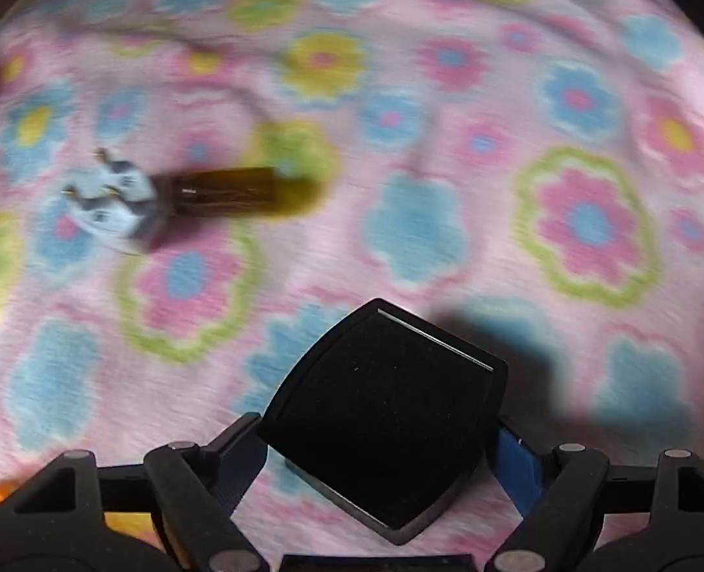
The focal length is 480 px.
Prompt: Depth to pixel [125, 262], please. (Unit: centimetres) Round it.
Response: 21

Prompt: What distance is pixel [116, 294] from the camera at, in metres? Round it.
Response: 0.20

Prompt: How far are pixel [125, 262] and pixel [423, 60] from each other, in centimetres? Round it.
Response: 18

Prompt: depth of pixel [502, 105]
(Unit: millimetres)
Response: 221

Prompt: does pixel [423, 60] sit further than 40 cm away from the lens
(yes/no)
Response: no

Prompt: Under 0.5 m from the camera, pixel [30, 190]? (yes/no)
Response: yes

